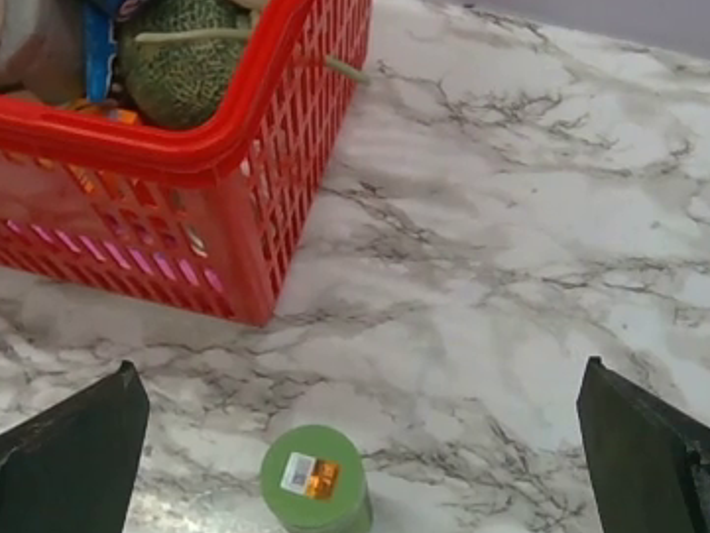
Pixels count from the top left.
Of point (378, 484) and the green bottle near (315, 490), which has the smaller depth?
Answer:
The green bottle near (315, 490).
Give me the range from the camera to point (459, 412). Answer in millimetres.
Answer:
Approx. 485mm.
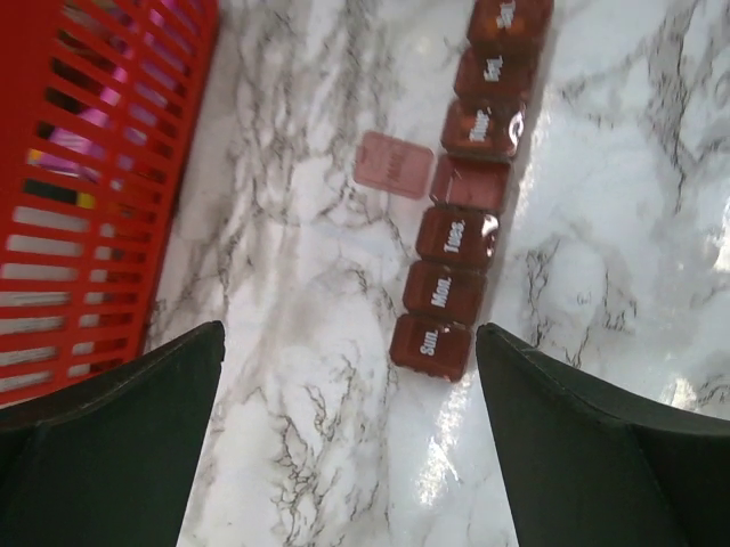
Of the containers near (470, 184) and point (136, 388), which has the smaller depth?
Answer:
Point (136, 388).
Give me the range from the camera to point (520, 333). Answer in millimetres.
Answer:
Approx. 231mm.
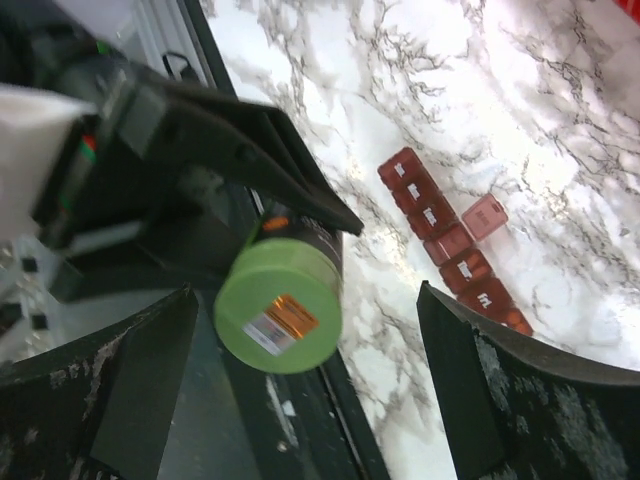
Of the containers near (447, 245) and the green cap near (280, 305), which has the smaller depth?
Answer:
The green cap.
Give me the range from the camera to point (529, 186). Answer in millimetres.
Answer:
Approx. 339mm.
